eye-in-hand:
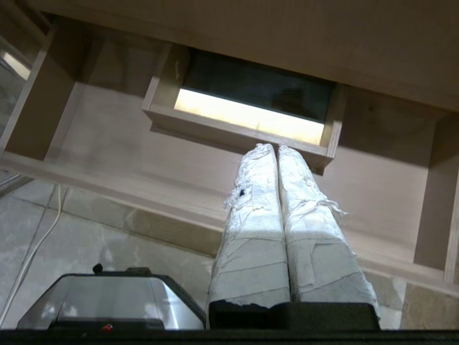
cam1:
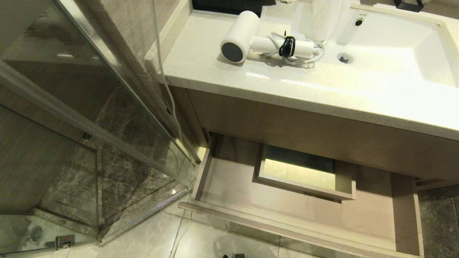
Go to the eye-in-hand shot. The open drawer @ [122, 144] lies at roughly 30.5 inches from the camera.
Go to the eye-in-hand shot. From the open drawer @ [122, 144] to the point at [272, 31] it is 17.9 inches.
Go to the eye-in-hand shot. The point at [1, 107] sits 30.5 inches from the camera.
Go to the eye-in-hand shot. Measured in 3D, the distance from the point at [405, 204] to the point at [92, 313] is 30.4 inches.
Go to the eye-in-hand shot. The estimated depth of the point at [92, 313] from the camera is 28.3 inches.
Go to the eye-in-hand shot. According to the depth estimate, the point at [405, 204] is 28.4 inches from the camera.
